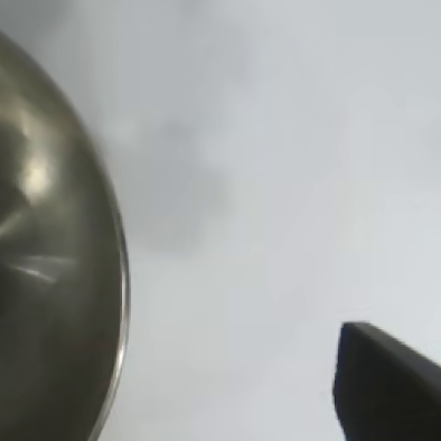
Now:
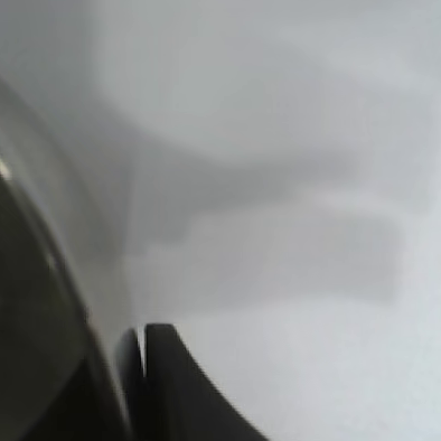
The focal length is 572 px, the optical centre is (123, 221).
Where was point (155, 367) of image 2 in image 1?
on the gripper
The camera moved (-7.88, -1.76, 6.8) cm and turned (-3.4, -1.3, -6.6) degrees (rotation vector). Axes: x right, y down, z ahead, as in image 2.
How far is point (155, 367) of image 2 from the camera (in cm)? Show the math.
Same point in image 1: it moves with the camera, so can't triangulate
Depth ≈ 9.8 cm
